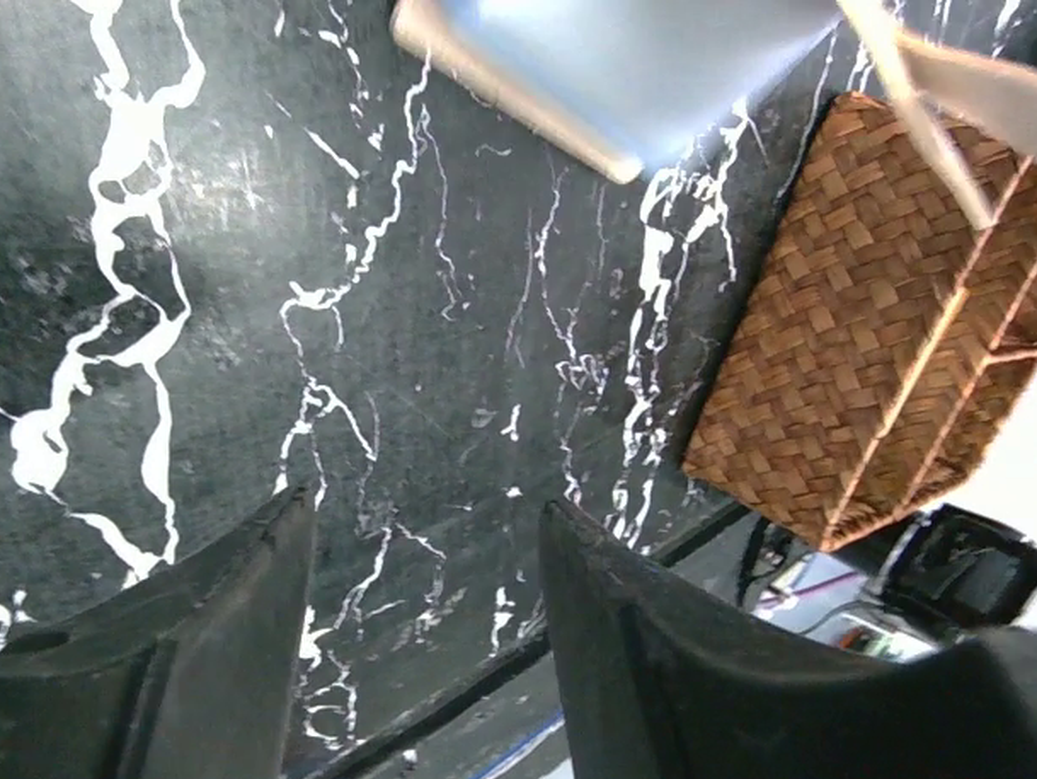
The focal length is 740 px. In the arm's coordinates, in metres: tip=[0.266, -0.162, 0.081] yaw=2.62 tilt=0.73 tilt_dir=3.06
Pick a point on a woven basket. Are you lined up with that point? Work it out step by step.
Woven basket: pixel (906, 314)
Going straight down, the gripper lands at: (263, 371)
Gap right in the picture ~ 0.246 m
Gap up in the picture ~ -0.031 m, ignoring height (the point only appears above the landing spot because of the viewpoint)
Picture right, in the arm's axes = (cos(yaw), sin(yaw)) = (cos(2.62), sin(2.62)) = (-0.867, 0.498)
Picture up, in the arm's axes = (-sin(yaw), cos(yaw)) = (-0.498, -0.867)
Move = gap right * picture right + gap up * picture up = 0.246 * (-0.867, 0.498) + (-0.031) * (-0.498, -0.867) = (-0.198, 0.149) m
Goal = tip + move = (0.266, -0.162) + (-0.198, 0.149) = (0.068, -0.013) m
Distance to move = sqrt((-0.198)**2 + 0.149**2) = 0.248 m
Lined up (within 0.02 m)? 0.248 >= 0.02, so no
